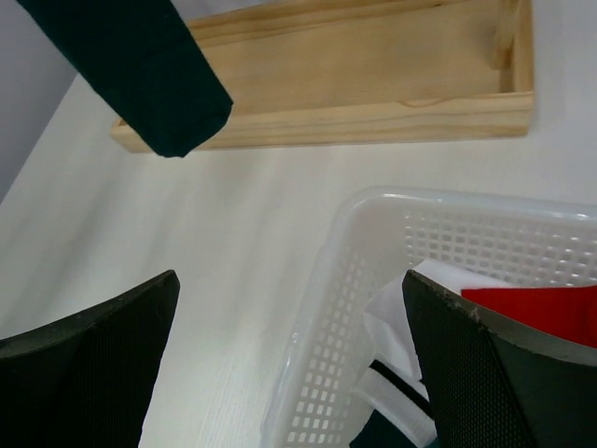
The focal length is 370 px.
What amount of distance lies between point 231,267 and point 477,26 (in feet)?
1.40

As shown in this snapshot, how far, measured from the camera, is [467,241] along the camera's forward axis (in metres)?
0.29

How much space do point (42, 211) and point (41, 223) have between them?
26mm

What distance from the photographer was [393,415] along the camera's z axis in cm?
28.9

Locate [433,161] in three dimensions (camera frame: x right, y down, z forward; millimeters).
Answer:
(150, -73, 405)

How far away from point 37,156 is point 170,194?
0.38m

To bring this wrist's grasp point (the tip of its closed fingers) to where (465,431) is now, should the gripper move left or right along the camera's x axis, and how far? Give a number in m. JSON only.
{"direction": "right", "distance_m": 0.048}

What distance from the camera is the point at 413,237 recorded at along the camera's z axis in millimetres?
313

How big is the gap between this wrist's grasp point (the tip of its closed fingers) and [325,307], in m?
0.14

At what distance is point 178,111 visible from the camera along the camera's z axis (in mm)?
292

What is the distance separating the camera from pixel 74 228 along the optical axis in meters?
0.58

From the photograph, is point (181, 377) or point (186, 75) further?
point (181, 377)

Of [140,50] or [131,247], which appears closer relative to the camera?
[140,50]

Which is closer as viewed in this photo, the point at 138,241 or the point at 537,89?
the point at 537,89

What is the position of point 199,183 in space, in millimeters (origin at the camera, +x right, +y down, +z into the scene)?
(-141, -62, 519)

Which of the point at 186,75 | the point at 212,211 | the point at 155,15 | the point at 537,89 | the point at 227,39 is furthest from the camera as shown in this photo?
the point at 227,39

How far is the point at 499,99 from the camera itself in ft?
1.15

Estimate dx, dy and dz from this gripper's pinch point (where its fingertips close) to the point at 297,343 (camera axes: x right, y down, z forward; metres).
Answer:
(0.003, 0.065, 0.116)

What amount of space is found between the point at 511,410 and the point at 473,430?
21 mm

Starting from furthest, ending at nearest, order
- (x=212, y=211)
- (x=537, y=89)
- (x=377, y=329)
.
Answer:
1. (x=212, y=211)
2. (x=537, y=89)
3. (x=377, y=329)

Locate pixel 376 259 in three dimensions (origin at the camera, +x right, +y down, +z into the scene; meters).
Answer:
(0.069, 0.029, 0.326)

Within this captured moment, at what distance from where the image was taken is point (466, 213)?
27.2 cm

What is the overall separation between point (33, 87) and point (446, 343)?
0.98m

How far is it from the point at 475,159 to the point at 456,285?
0.15 meters

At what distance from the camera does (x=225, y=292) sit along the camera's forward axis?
428 mm

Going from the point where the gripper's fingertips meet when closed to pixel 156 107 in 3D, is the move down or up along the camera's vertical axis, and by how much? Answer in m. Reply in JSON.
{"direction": "up", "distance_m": 0.112}

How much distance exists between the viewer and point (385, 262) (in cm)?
33.1
